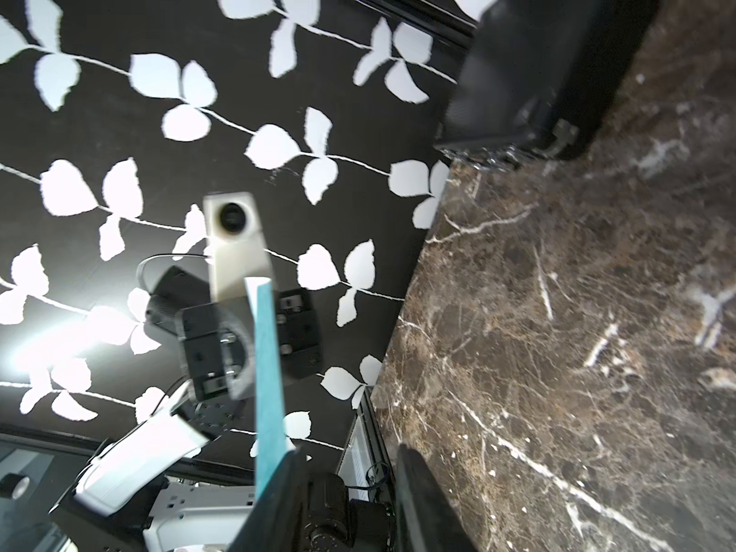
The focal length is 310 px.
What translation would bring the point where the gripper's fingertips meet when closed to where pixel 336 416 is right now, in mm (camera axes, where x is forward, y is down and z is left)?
(672, 277, 74)

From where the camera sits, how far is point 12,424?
61.7 cm

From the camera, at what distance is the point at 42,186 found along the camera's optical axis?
548 millimetres

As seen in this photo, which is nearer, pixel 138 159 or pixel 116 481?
pixel 116 481

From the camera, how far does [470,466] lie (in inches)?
13.82

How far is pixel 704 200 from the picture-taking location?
0.222 m

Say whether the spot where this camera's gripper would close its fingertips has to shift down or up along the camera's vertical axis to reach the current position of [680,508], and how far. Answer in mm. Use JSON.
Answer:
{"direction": "down", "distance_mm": 72}

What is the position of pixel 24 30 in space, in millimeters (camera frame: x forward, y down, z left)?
(501, -395, 593)

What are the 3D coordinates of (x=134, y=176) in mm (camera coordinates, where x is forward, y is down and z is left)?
(577, -181, 457)

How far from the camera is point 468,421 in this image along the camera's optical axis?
0.374 meters

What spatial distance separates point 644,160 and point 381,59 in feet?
1.674

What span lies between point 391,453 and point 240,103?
66.6cm

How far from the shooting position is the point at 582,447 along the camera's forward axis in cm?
24.7

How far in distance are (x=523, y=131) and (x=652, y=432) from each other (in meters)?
0.257

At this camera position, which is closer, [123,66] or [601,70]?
[601,70]

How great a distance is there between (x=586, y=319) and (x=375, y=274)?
0.469m

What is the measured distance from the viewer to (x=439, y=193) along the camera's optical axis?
0.695 m

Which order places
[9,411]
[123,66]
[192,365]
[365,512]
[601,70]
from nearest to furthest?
1. [192,365]
2. [601,70]
3. [365,512]
4. [123,66]
5. [9,411]

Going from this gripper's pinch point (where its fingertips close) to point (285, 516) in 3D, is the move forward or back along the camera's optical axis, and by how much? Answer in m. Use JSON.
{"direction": "back", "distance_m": 0.028}

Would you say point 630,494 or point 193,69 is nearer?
point 630,494

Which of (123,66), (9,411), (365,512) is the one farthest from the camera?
(9,411)

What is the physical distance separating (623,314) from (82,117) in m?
0.836

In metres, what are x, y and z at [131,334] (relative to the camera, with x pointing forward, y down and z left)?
(0.632, 0.119, 0.514)

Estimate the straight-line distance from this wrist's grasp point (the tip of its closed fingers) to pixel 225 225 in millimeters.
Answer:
179

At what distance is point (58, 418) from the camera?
635 mm

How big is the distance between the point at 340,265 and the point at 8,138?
65.3cm

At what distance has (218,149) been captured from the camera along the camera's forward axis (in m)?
0.597
